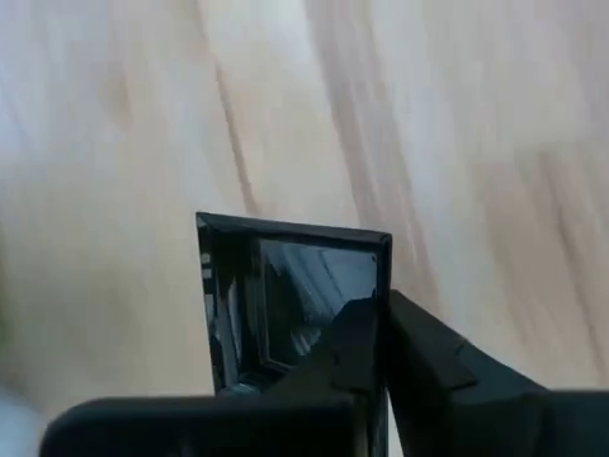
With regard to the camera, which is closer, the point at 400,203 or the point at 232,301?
the point at 232,301

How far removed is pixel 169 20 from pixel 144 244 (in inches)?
4.13

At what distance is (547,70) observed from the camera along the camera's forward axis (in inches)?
5.74

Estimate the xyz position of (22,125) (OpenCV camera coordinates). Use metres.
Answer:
(-0.145, -0.053, 0.221)

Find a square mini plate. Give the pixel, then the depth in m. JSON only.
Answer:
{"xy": [293, 298], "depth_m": 0.126}

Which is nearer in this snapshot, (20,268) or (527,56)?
(527,56)

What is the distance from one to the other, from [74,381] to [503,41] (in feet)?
0.798

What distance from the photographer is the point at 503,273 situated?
0.484 feet

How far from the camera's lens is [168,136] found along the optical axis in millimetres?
194

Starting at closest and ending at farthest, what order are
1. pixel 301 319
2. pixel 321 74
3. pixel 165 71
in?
pixel 301 319 → pixel 321 74 → pixel 165 71

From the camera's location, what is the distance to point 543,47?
0.147 m

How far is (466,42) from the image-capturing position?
155 mm

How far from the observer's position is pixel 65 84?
214 mm

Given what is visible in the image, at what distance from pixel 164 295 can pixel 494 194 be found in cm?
14.7

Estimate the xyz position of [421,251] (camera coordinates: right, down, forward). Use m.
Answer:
(0.046, 0.009, 0.157)

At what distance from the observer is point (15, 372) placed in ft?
0.709

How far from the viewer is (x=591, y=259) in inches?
5.45
